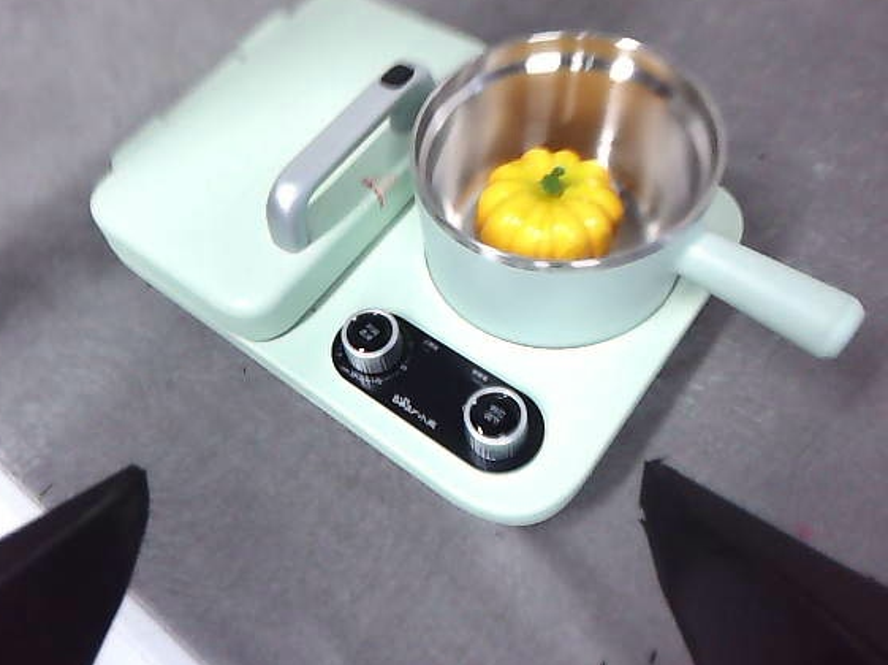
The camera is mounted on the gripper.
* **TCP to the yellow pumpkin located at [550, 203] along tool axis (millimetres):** 278
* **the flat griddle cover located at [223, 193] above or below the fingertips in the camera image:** above
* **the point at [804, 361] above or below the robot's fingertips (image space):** above
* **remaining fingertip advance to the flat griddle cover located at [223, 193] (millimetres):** 341
